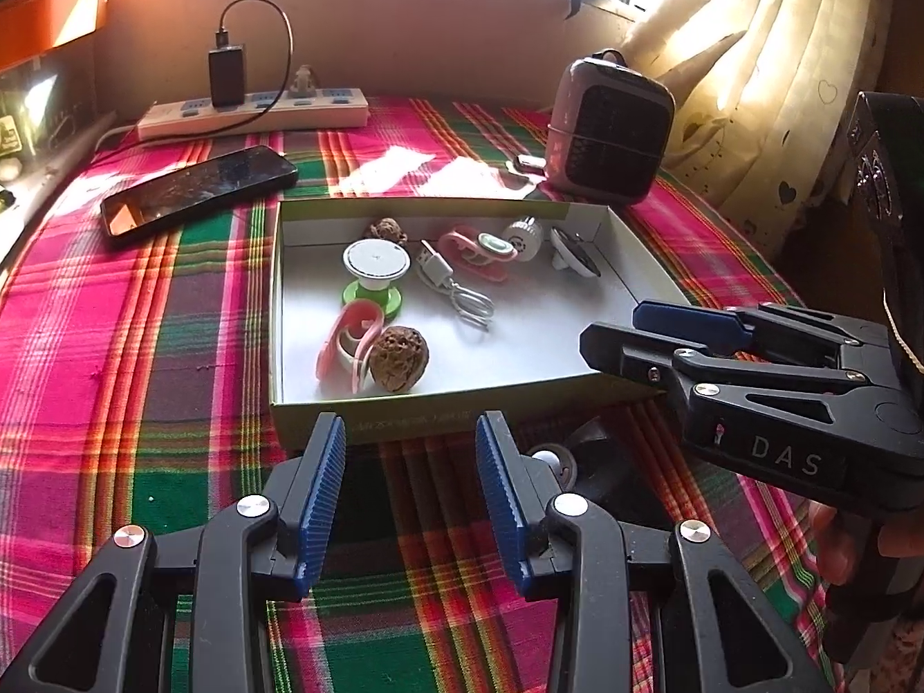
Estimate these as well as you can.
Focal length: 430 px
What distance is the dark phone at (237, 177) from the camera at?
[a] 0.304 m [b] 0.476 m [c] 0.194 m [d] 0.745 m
a

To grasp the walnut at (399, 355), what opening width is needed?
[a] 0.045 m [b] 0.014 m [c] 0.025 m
c

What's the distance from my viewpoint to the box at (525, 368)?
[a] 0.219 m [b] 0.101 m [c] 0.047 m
a

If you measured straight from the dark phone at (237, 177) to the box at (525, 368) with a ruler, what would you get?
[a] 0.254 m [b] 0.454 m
a

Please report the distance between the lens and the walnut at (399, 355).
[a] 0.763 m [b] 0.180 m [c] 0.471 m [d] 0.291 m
b

